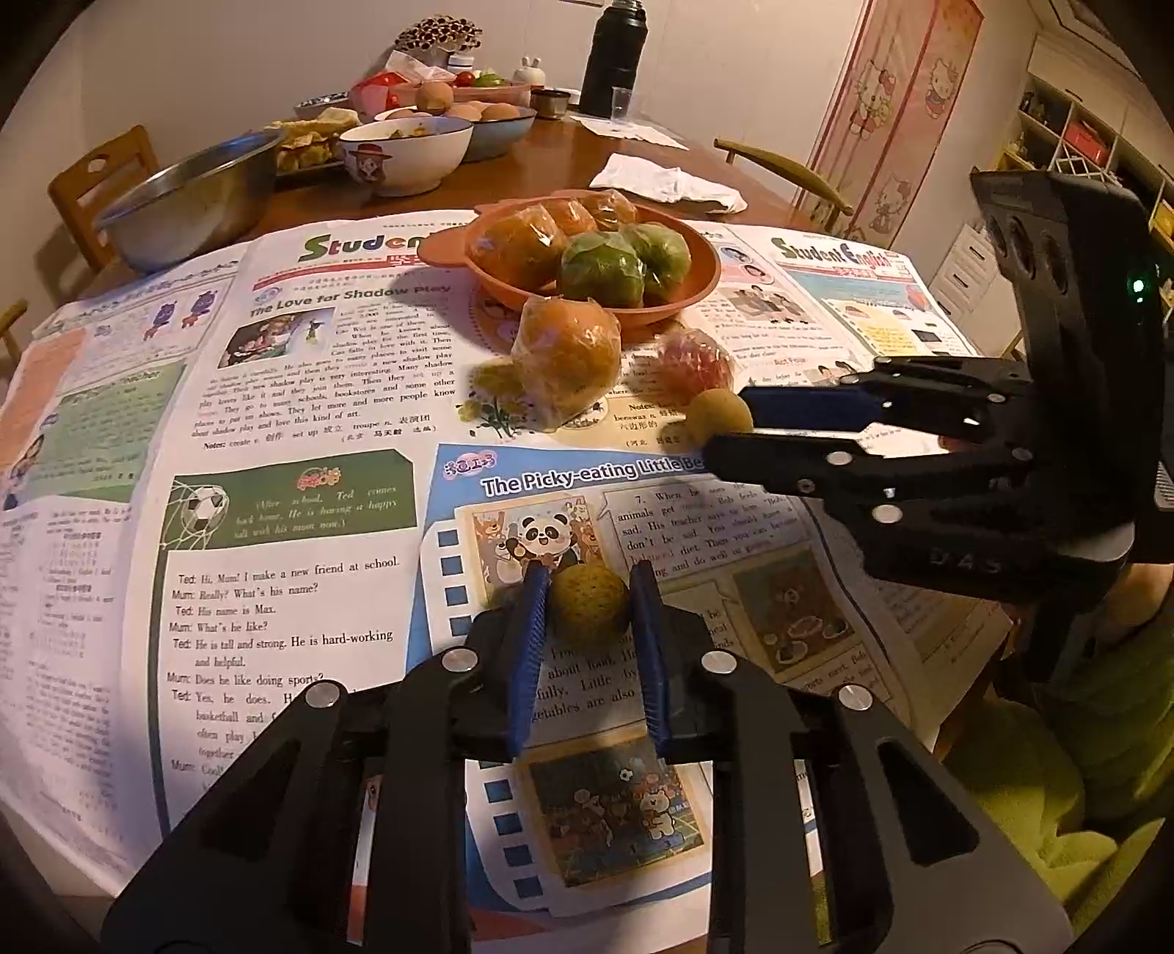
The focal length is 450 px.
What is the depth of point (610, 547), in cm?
14.2
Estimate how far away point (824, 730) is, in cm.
6.0
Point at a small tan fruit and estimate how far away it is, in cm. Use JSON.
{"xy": [588, 602], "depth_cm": 11.0}
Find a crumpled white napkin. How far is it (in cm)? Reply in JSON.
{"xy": [668, 183], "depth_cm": 40.1}
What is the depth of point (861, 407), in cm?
14.7
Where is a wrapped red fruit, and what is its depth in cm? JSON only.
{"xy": [694, 362], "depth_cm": 17.6}
